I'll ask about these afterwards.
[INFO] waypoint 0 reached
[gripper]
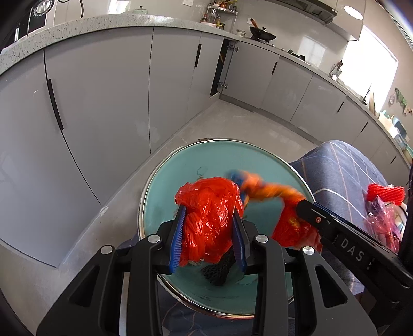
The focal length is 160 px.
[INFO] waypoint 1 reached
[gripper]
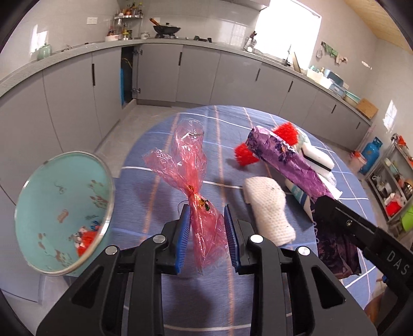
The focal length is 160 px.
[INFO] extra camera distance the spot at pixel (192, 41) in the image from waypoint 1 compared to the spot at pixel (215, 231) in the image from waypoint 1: 1029mm
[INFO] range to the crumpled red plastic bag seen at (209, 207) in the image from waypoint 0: 105mm
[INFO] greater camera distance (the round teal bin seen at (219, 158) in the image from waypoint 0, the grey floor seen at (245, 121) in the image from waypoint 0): the grey floor
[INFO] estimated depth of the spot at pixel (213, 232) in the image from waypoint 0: 99mm
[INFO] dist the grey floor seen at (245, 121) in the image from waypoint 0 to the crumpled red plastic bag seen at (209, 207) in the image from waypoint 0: 1510mm
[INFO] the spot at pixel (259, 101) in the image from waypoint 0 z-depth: 1539mm
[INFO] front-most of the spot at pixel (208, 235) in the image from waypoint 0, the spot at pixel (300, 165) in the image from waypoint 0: the spot at pixel (208, 235) in the image from waypoint 0
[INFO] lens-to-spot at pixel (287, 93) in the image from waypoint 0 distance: 1344mm
